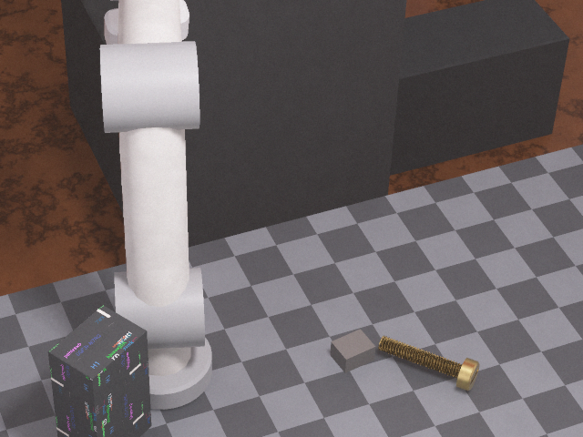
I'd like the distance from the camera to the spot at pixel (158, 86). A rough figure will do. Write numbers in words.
One hundred sixty-one centimetres
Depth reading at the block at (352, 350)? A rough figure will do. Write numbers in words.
One hundred eighty-nine centimetres
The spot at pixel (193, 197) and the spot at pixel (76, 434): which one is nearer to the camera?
The spot at pixel (76, 434)
